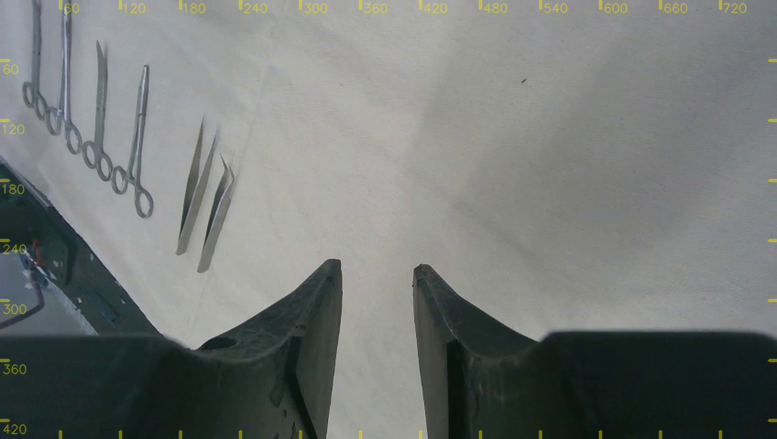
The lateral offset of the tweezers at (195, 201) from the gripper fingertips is 15.6 cm to the left.
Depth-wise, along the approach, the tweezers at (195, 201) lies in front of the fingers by 14.8 cm.
